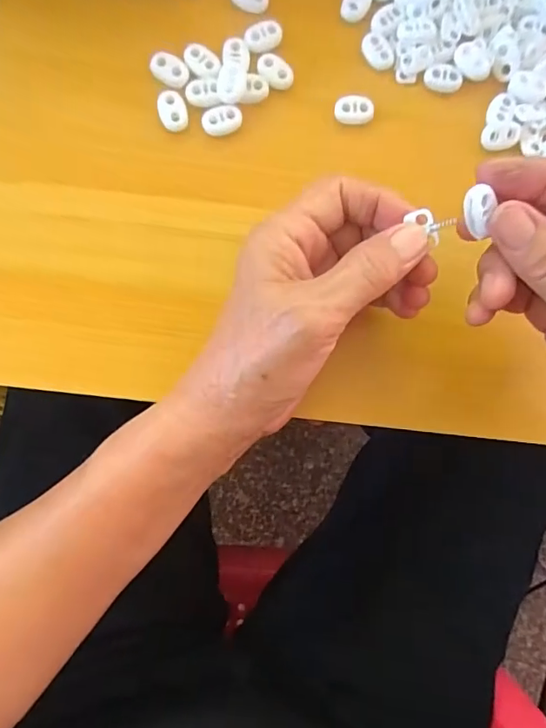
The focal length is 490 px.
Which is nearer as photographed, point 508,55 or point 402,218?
point 402,218

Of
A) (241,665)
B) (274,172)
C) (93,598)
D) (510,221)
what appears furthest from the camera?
(241,665)

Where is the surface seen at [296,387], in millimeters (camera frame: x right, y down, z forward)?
(10, 10, 209)

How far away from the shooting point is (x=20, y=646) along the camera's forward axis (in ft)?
0.723

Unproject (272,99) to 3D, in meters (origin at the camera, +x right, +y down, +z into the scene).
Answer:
(0.000, -0.152, 0.283)

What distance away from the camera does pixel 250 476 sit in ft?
2.571

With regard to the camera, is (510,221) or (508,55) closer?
(510,221)

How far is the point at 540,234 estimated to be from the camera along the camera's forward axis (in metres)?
0.201

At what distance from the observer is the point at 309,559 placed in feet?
1.342

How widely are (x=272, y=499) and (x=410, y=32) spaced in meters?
0.651

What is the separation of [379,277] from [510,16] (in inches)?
8.45

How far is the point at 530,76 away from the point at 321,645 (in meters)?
0.402

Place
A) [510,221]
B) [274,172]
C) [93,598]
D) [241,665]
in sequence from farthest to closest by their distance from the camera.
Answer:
[241,665]
[274,172]
[93,598]
[510,221]

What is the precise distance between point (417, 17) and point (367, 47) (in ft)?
0.112

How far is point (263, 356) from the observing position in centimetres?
20.2

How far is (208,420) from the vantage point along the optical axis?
8.42 inches

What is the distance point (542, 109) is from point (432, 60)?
0.232 ft

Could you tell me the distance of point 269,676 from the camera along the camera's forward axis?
1.184 feet

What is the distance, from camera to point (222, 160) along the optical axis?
0.284 m

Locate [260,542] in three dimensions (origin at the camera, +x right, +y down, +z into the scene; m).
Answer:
(-0.020, 0.282, 0.779)

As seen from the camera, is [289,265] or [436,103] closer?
[289,265]

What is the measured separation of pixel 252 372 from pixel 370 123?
17.9cm

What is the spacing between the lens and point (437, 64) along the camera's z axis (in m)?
0.287
